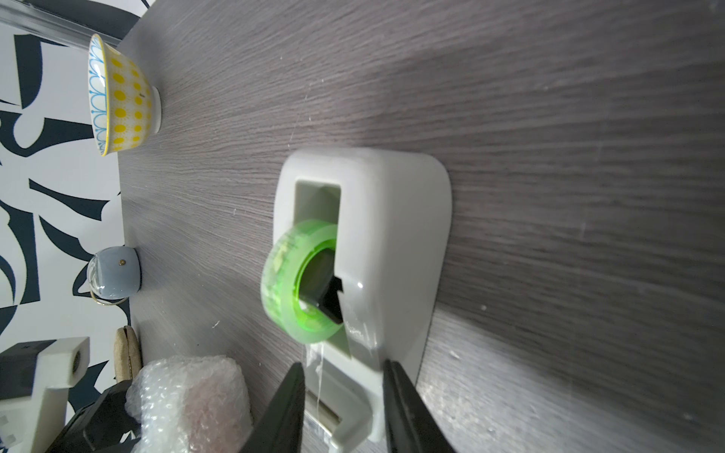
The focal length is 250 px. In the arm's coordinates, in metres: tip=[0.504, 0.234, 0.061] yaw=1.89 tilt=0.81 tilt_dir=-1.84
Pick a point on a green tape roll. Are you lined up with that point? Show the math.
Green tape roll: at (294, 281)
Spot straight below the gripper: (362, 367)
Offset right in the picture ≈ -0.013 m
Offset up in the picture ≈ 0.034 m
Picture right, in the arm's axes = (cos(yaw), sin(yaw)) = (cos(1.89), sin(1.89)) = (-0.314, 0.949)
Picture up, in the arm's axes = (-sin(yaw), cos(yaw)) = (-0.949, -0.314)
Move = offset right × picture right + offset up × picture up = -0.013 × (-0.314, 0.949) + 0.034 × (-0.949, -0.314) = (-0.028, -0.023) m
New position = tip + move = (0.504, 0.234) + (-0.028, -0.023) = (0.476, 0.211) m
Length of the move = √((-0.028)² + (-0.023)²) = 0.036 m
Lined up (within 0.02 m)? 0.036 ≥ 0.02, so no
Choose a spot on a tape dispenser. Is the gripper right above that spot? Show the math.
Tape dispenser: at (396, 234)
Spot straight below the gripper: (362, 367)
Offset right in the picture ≈ 0.017 m
Offset up in the picture ≈ 0.049 m
Picture right, in the arm's axes = (cos(yaw), sin(yaw)) = (cos(1.89), sin(1.89)) = (-0.314, 0.949)
Picture up, in the arm's axes = (-sin(yaw), cos(yaw)) = (-0.949, -0.314)
Move = offset right × picture right + offset up × picture up = 0.017 × (-0.314, 0.949) + 0.049 × (-0.949, -0.314) = (-0.052, 0.001) m
New position = tip + move = (0.504, 0.234) + (-0.052, 0.001) = (0.452, 0.235) m
Length of the move = √((-0.052)² + 0.001²) = 0.052 m
Lined up (within 0.02 m)? 0.052 ≥ 0.02, so no
